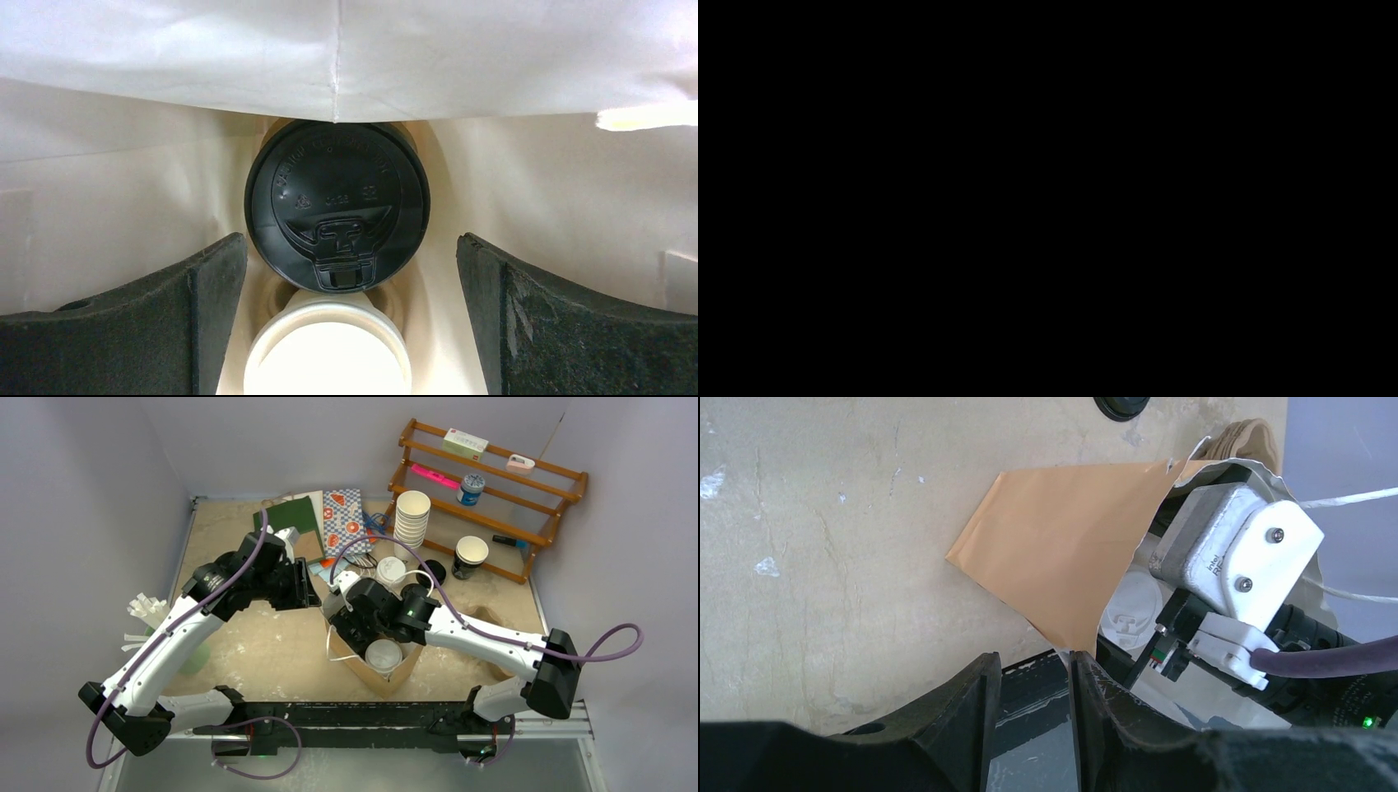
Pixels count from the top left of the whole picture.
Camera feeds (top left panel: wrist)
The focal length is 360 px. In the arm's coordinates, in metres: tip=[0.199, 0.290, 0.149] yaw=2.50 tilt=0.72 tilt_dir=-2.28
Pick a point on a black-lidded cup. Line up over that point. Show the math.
Black-lidded cup: at (337, 205)
Where the gripper would land: (350, 232)
Error right in the image ≈ -0.006 m
Error up in the image ≈ 0.013 m
Image right, in the arm's axes = (cos(yaw), sin(yaw)) = (cos(2.50), sin(2.50)) = (-0.801, 0.598)
Image up, in the arm's axes = (-sin(yaw), cos(yaw)) = (-0.598, -0.801)
Move = error right · image right + error up · image up = -0.006 · (-0.801, 0.598) + 0.013 · (-0.598, -0.801) = (-0.003, -0.014) m
Goal = tip + move = (0.199, 0.290) + (-0.003, -0.014) = (0.196, 0.276) m
Length of the move = √((-0.003)² + (-0.014)²) = 0.014 m
Lined up before the move (within 0.02 m)? 0.014 < 0.02, so yes
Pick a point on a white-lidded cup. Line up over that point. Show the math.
White-lidded cup: at (328, 349)
Where the gripper would land: (350, 232)
Error right in the image ≈ -0.011 m
Error up in the image ≈ -0.062 m
Image right, in the arm's axes = (cos(yaw), sin(yaw)) = (cos(2.50), sin(2.50)) = (-0.801, 0.598)
Image up, in the arm's axes = (-sin(yaw), cos(yaw)) = (-0.598, -0.801)
Move = error right · image right + error up · image up = -0.011 · (-0.801, 0.598) + (-0.062) · (-0.598, -0.801) = (0.046, 0.043) m
Goal = tip + move = (0.199, 0.290) + (0.046, 0.043) = (0.245, 0.333) m
Length of the move = √(0.046² + 0.043²) = 0.063 m
Lined up before the move (within 0.02 m)? 0.063 ≥ 0.02, so no
